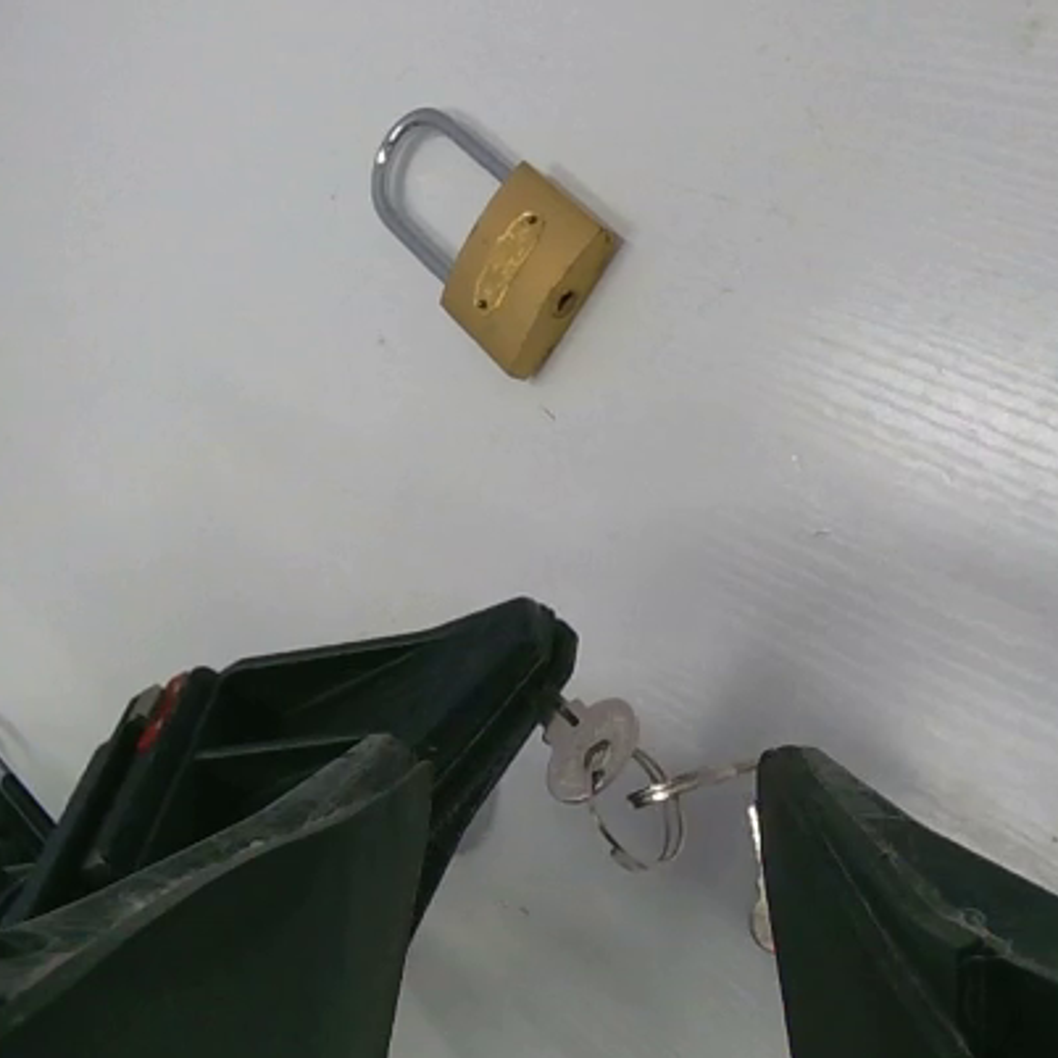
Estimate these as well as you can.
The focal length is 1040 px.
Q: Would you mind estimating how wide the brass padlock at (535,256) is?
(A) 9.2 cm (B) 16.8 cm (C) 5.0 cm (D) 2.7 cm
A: C
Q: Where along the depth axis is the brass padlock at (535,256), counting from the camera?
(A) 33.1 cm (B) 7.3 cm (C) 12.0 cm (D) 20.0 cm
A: A
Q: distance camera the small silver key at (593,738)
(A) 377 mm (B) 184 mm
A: B
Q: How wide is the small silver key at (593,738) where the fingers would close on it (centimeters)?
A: 1.5 cm
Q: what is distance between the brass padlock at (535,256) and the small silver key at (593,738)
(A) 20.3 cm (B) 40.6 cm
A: A
